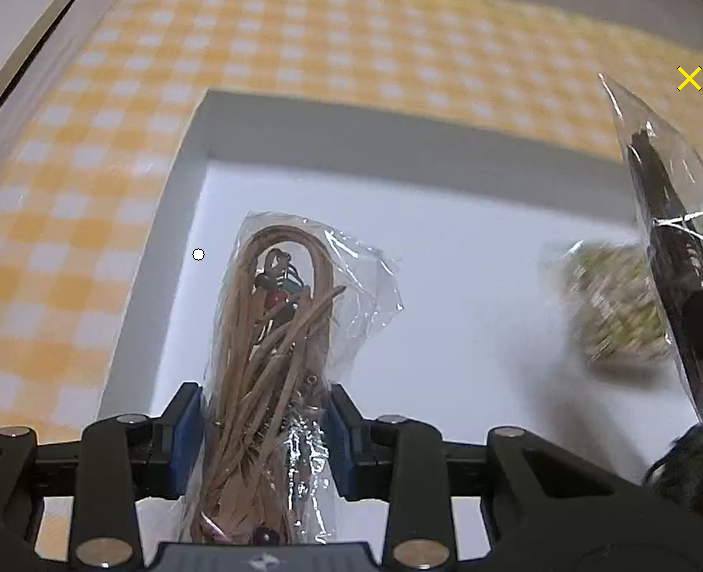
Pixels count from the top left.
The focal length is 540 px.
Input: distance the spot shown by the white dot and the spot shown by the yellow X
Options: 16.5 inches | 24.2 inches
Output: 24.2 inches
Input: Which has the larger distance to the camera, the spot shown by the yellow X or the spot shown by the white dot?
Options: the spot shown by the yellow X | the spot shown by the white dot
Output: the spot shown by the yellow X
